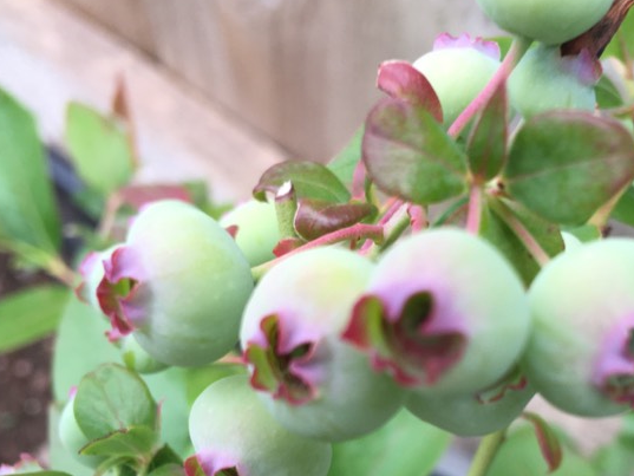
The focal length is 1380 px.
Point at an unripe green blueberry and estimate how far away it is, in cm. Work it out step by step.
Location: (315, 346)
Endpoints: (292, 254), (339, 441)
Apparent size = sqrt((339 - 292)^2 + (441 - 254)^2) = 193 px
Actual size: about 1.3 cm
Distance from the camera = focal length * actual size / apparent size = 1380 * 1.3 / 193 = 9.3 cm
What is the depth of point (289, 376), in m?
0.095
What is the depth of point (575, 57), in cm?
11.1
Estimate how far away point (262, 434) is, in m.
0.103
